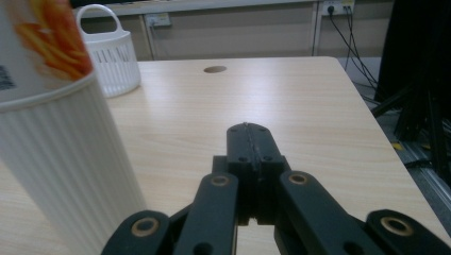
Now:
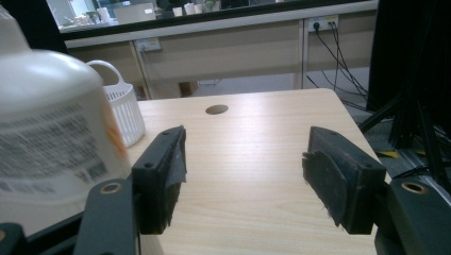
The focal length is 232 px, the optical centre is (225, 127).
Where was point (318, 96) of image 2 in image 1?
[320, 62]
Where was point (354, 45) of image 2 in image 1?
[368, 33]
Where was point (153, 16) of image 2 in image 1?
out of view
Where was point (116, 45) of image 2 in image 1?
[126, 18]
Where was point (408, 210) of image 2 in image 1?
on the gripper
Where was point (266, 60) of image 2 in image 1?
[276, 43]
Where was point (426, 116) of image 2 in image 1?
[435, 108]
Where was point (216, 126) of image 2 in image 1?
[211, 82]
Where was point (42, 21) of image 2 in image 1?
out of view
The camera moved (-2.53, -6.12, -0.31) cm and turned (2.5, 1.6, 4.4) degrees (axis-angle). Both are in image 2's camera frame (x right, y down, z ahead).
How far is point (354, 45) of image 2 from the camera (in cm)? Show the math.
Same point in image 1: (368, 33)
Lens distortion: small
Corrected for the turn = (368, 33) rotated by (-2.5, -1.6, -4.4) degrees = (350, 36)
Shift in y = 36 - 45 = -9 px, too small to triangulate
Estimated depth ~ 149.5 cm
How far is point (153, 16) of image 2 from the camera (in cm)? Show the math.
Same point in image 1: out of view, so can't triangulate
Estimated depth ~ 170.0 cm
